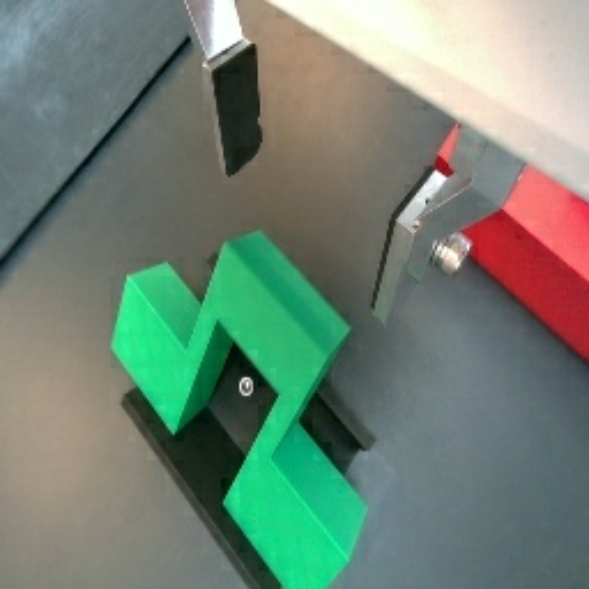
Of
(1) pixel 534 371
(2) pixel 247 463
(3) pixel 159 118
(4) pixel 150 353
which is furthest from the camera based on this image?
(3) pixel 159 118

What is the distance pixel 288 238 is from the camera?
26.5 centimetres

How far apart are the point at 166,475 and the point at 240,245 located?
5.46 inches

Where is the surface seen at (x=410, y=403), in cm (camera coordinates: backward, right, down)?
(-23.4, 8.0, 5.4)

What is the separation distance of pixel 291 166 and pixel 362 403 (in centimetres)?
14.2

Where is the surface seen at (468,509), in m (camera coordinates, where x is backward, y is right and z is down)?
(-0.218, 0.110, 0.099)

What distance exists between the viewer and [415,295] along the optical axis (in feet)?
0.814

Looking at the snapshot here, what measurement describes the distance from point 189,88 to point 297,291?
20.3cm

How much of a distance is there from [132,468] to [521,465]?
0.250m

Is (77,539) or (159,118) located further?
(159,118)

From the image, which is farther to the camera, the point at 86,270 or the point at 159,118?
the point at 159,118

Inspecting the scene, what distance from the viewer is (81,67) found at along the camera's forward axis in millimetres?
274

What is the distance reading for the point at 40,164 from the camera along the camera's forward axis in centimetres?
27.3

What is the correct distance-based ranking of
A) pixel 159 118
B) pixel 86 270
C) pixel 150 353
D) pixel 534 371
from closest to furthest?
1. pixel 150 353
2. pixel 534 371
3. pixel 86 270
4. pixel 159 118

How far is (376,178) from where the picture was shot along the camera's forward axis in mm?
270

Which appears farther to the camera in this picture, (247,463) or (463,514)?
(463,514)

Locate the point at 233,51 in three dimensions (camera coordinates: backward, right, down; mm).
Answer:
(-139, -21, -71)

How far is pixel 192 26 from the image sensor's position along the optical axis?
0.430 ft

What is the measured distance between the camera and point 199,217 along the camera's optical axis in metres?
0.275

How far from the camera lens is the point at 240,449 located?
229 millimetres

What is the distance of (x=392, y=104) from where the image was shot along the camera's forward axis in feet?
0.924

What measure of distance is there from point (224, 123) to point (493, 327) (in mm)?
200

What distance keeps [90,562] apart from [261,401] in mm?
134
